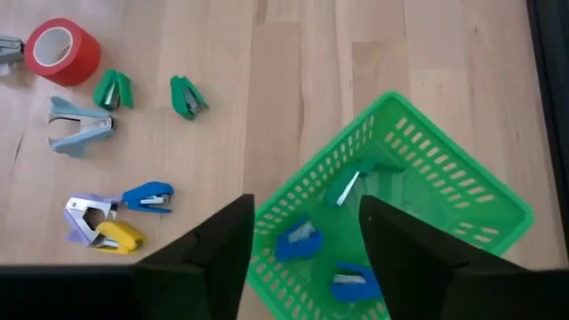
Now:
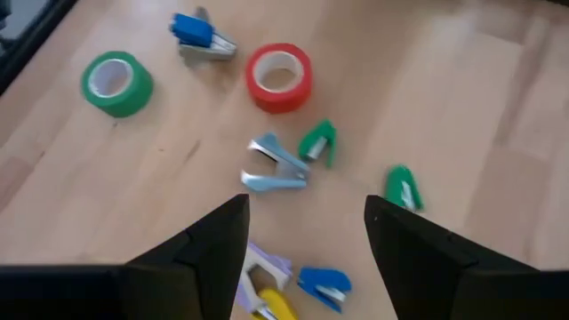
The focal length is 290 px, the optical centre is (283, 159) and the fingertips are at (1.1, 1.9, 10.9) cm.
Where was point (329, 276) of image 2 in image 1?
[146, 188]
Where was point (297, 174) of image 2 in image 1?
[100, 123]
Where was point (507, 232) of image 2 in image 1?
[282, 95]
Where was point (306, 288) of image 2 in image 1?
[133, 207]
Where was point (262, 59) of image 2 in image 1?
[37, 41]
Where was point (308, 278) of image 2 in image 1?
[131, 198]
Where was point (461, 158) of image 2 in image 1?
[232, 49]
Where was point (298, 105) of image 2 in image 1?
[93, 70]
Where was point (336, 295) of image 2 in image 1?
[156, 200]
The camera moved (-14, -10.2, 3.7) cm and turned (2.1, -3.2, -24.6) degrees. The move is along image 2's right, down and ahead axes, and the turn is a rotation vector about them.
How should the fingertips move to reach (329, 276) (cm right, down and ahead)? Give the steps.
Same point in image 1: (146, 188)
Lens distortion: small
Without the rotation = (146, 188) rotated by (-2.1, 3.2, 24.6) degrees = (163, 143)
Disparity in x = 163 - 329 = -166 px
Pixels from centre = 163 - 283 = -120 px
Depth = (focal length * move right - pixels from centre * move ahead) / disparity = (290 * (-14) - (-120) * 3.7) / (-166) = (-4060 - (-444)) / (-166) = -3616 / (-166) = 21.8 cm
Right of the camera = (x - centre x) * depth / focal length = (329 - 283) * 21.8 / 290 = 3.5 cm
Down from the camera = (y - centre y) * depth / focal length = (276 - 159) * 21.8 / 290 = 8.8 cm
From the fingertips = (right, down, depth) - fingertips = (3.5, 8.8, 21.8) - (1.1, 1.9, 10.9) = (2.4, 6.9, 10.9) cm
Between the fingers? no
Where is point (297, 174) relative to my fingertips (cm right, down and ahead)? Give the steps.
Same point in image 1: (100, 123)
Lens distortion: small
Without the rotation = (100, 123) rotated by (-2.1, 3.2, 24.6) degrees = (151, 68)
Disparity in x = 151 - 297 = -146 px
Pixels from centre = 151 - 283 = -132 px
Depth = (focal length * move right - pixels from centre * move ahead) / disparity = (290 * (-14) - (-132) * 3.7) / (-146) = (-4060 - (-488.4)) / (-146) = -3571.6 / (-146) = 24.5 cm
Right of the camera = (x - centre x) * depth / focal length = (297 - 283) * 24.5 / 290 = 1.2 cm
Down from the camera = (y - centre y) * depth / focal length = (174 - 159) * 24.5 / 290 = 1.3 cm
From the fingertips = (right, down, depth) - fingertips = (1.2, 1.3, 24.5) - (1.1, 1.9, 10.9) = (0.1, -0.6, 13.6) cm
Between the fingers? no
